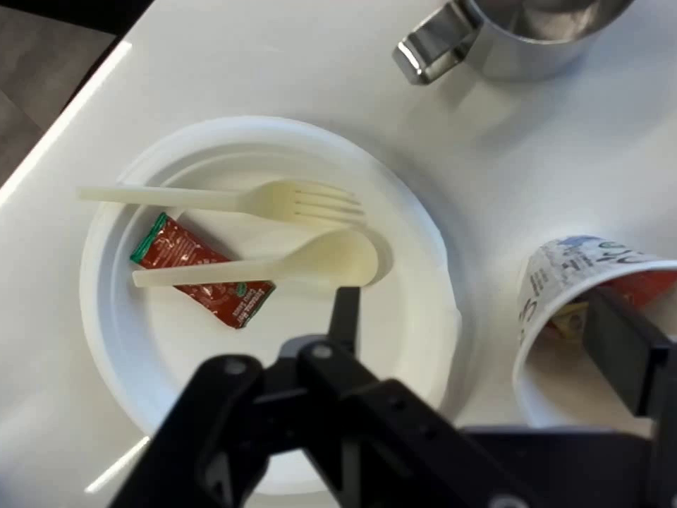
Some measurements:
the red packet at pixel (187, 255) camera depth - 0.307 m
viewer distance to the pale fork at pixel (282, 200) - 0.291 m
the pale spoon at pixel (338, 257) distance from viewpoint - 0.293 m
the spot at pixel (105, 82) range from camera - 0.306 m
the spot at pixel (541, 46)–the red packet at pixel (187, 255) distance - 0.217 m
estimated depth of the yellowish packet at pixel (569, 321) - 0.256 m
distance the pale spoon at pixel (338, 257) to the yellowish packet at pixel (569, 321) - 0.127 m
